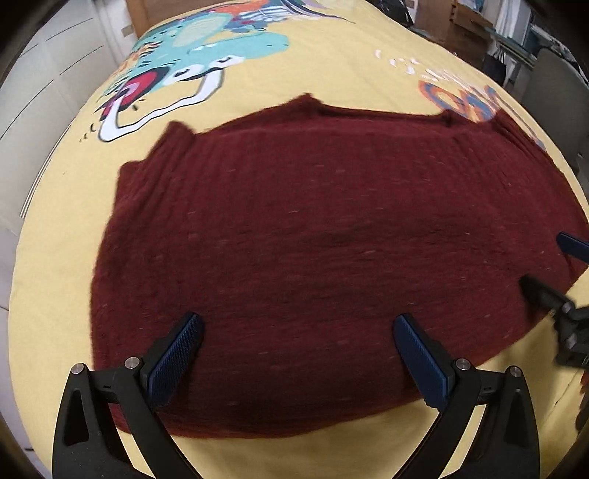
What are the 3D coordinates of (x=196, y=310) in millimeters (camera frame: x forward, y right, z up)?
(102, -49, -30)

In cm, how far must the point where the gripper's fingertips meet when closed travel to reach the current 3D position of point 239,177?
8.6

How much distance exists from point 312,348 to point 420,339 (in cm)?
4.7

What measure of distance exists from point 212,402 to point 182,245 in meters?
0.08

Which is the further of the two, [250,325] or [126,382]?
[250,325]

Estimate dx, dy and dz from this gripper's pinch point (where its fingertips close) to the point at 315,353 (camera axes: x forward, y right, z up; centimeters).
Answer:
(-3.7, 0.9, -1.1)

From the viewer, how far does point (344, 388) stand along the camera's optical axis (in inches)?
3.43

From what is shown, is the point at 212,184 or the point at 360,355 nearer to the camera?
the point at 360,355

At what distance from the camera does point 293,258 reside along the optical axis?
0.11 m

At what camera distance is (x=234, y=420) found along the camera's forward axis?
83 millimetres

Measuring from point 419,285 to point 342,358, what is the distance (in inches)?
2.12

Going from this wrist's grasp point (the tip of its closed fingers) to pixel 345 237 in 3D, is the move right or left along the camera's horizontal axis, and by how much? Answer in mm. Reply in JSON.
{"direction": "right", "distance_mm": 25}

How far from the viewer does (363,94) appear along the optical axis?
0.21 m

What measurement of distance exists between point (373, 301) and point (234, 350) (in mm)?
69

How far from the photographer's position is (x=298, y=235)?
11.5cm

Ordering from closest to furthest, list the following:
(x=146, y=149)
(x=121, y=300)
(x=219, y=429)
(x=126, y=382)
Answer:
(x=126, y=382), (x=219, y=429), (x=121, y=300), (x=146, y=149)

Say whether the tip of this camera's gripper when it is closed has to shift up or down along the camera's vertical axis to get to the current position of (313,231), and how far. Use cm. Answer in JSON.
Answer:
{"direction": "up", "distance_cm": 4.4}

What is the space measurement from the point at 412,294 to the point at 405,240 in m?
0.03

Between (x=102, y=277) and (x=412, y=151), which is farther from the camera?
(x=412, y=151)

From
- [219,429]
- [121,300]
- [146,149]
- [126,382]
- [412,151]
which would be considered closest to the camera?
[126,382]

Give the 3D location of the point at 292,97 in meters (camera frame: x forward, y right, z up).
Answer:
(0.214, -0.004, 0.169)

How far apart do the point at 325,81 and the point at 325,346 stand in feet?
0.95

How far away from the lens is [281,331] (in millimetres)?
98

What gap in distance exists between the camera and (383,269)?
0.11 meters

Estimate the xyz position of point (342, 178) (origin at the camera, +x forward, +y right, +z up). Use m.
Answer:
(0.130, 0.028, 0.042)

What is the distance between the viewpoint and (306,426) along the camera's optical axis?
0.287 ft

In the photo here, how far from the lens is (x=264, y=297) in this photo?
0.10 metres
